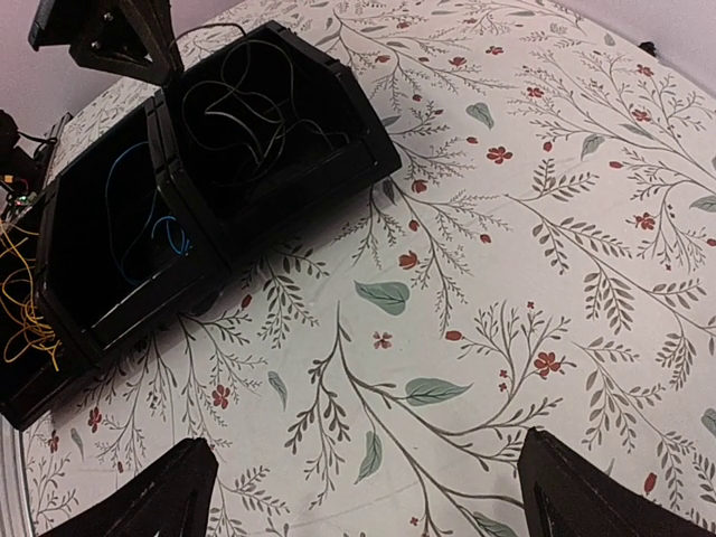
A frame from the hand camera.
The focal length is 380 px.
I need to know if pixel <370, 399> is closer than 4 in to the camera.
No.
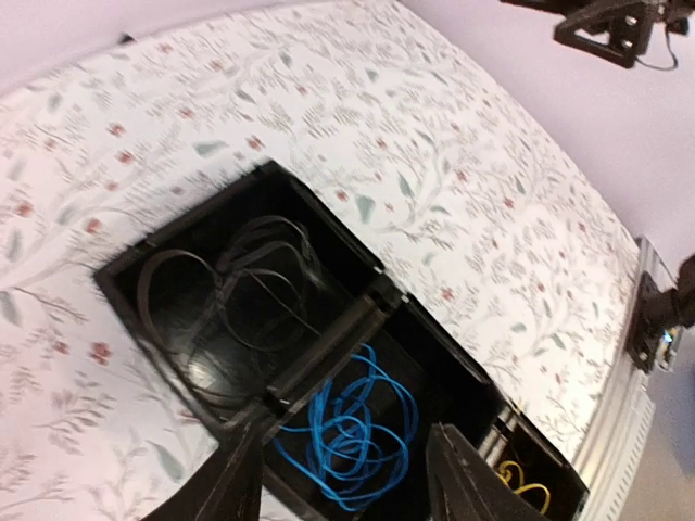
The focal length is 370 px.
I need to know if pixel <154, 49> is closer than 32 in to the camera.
Yes.
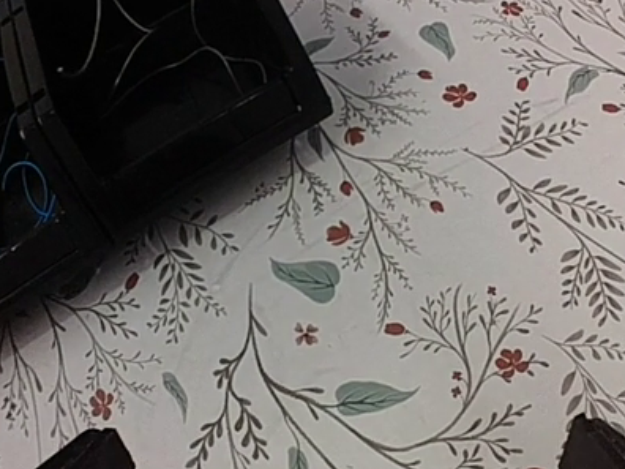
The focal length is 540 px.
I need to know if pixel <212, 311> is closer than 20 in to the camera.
Yes.
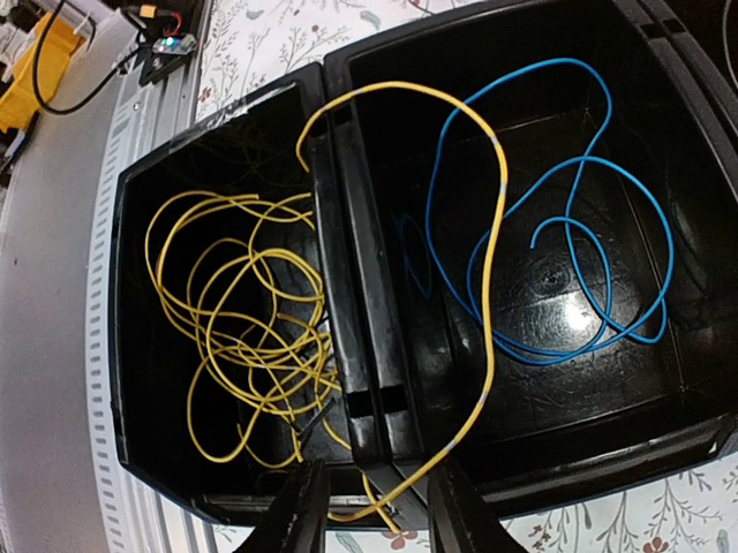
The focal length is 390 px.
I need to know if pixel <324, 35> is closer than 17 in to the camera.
Yes.
